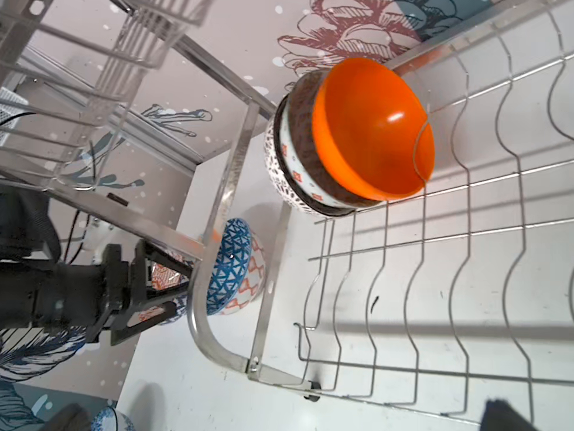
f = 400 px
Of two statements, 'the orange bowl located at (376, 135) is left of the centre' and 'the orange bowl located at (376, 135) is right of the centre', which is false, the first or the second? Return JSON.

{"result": "the first"}

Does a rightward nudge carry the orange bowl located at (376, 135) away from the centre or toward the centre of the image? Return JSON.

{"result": "away from the centre"}

